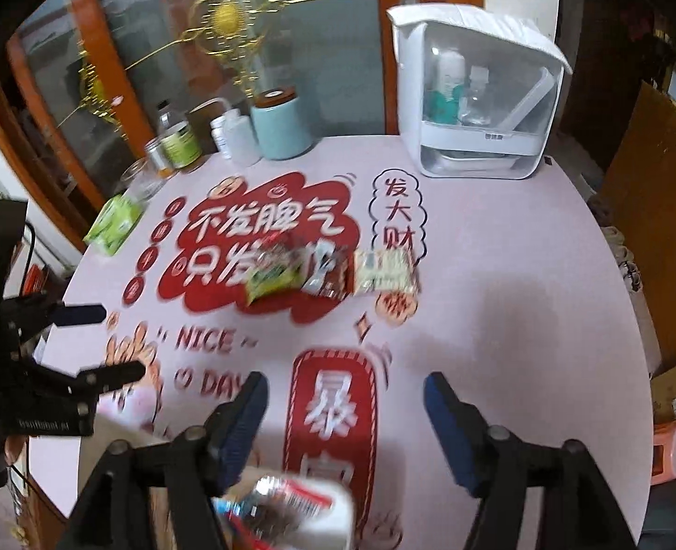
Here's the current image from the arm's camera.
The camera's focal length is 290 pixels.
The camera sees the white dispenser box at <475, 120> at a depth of 36.3 cm.
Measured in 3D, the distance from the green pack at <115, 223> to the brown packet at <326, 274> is 51.6 cm.
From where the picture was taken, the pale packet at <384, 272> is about 34.3 cm away.
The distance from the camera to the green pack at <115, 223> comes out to 48.4 cm.
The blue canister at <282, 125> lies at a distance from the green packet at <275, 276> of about 31.8 cm.
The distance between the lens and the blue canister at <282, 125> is 48.4 cm.
